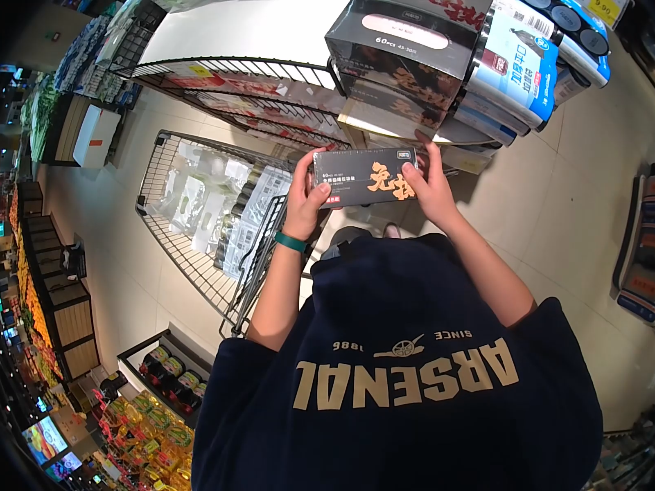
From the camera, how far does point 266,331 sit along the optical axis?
0.372 metres

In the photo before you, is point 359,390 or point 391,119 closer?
point 359,390

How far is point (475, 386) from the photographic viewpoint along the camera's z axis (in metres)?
0.167

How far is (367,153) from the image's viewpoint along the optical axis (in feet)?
1.173

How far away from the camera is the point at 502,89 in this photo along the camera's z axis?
18.9cm

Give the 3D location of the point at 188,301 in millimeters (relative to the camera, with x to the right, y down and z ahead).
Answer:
(-981, 389, 1540)

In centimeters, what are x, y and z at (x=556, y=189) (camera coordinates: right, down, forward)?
(137.0, -34.4, 101.3)

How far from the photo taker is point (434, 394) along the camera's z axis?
175mm

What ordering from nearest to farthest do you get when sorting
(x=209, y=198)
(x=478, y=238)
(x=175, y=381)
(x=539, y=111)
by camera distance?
(x=539, y=111)
(x=478, y=238)
(x=209, y=198)
(x=175, y=381)

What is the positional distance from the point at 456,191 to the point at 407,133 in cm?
96.9

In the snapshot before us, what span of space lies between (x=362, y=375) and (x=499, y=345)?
14.8 centimetres

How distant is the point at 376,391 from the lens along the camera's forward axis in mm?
190

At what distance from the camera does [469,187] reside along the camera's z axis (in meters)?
1.169

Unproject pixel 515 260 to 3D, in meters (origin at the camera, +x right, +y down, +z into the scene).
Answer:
(1.081, 0.084, 1.155)

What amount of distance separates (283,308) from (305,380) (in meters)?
0.176

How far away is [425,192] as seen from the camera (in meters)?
0.358

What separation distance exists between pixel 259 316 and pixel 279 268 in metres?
0.084

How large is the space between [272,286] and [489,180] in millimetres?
1312

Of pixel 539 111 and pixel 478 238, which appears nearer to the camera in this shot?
pixel 539 111

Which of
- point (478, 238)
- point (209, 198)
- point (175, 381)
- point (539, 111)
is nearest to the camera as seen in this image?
point (539, 111)

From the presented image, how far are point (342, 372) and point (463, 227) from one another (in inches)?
11.18

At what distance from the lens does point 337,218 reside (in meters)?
1.381

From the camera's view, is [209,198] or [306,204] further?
[209,198]
